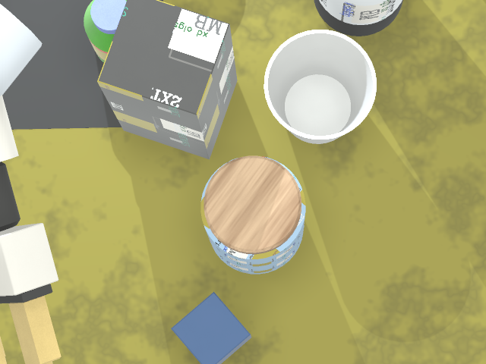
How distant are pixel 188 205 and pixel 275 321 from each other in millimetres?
120

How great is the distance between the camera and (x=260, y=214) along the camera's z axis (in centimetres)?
122.0

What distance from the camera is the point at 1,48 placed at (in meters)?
1.008

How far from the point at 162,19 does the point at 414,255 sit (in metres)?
0.316

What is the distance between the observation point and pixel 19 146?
138.1 cm

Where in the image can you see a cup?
(320,85)

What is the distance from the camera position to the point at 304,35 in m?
1.291

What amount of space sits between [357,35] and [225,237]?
0.257 meters

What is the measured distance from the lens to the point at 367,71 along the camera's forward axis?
4.255ft

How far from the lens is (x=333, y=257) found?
1.361m

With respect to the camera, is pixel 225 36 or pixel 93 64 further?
pixel 93 64

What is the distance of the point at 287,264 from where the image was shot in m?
1.362

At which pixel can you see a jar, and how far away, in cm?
[254, 214], 122.0 cm

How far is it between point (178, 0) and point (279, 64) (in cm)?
13.4

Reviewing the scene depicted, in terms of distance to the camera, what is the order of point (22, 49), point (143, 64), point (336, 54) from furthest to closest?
1. point (336, 54)
2. point (143, 64)
3. point (22, 49)

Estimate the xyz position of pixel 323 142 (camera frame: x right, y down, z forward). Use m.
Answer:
(0.066, -0.032, 1.362)

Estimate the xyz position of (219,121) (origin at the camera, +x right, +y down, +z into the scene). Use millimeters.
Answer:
(-19, -49, 1354)

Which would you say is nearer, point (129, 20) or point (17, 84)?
point (129, 20)

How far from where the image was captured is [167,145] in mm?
1378
